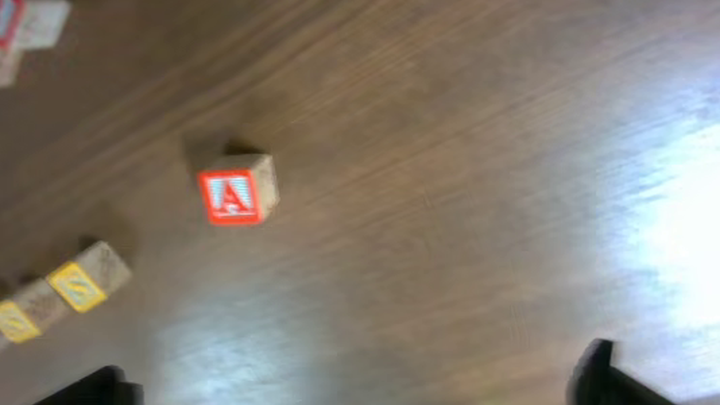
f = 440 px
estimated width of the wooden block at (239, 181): 4 cm.
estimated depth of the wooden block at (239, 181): 23 cm.
